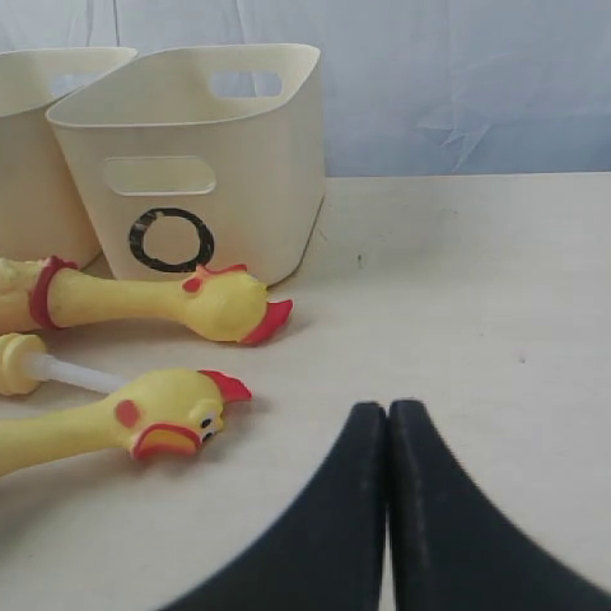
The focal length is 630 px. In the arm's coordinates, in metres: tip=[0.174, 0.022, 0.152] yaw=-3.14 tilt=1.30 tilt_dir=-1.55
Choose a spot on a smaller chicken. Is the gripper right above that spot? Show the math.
Smaller chicken: pixel (167, 410)
Going straight down, the gripper lands: below the image
Error right in the image ≈ -0.124 m
Error up in the image ≈ 0.157 m
Image right, in the arm's axes = (cos(yaw), sin(yaw)) = (cos(-3.14), sin(-3.14)) = (-1.000, -0.002)
Image up, in the arm's axes = (-sin(yaw), cos(yaw)) = (0.002, -1.000)
Move = error right * image right + error up * image up = -0.124 * (-1.000, -0.002) + 0.157 * (0.002, -1.000) = (0.124, -0.157) m
Target = tip + move = (0.174, 0.022) + (0.124, -0.157) = (0.298, -0.135) m
Distance to move = sqrt(0.124^2 + (-0.157)^2) = 0.200 m
Lined up (within 0.02 m)? 0.200 >= 0.02, so no
